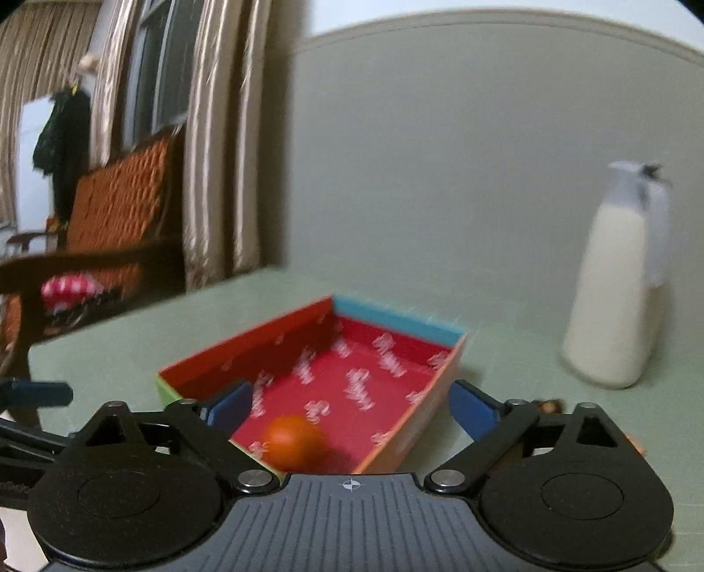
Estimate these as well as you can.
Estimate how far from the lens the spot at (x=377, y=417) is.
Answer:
About 28 cm.
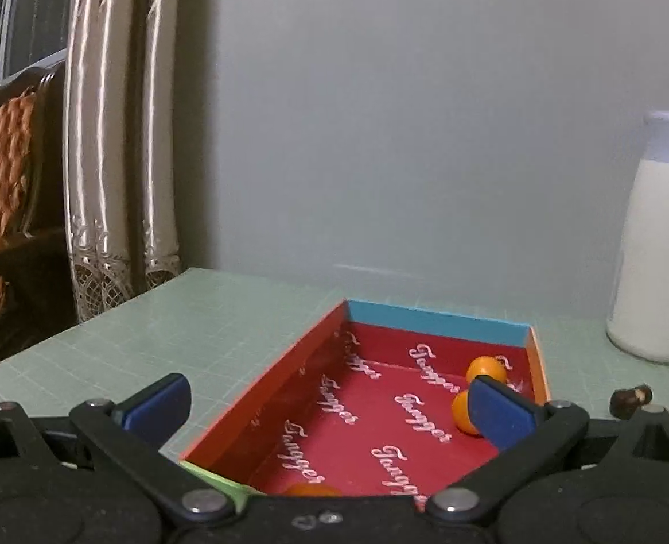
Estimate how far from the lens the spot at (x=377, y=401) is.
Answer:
About 32 cm.
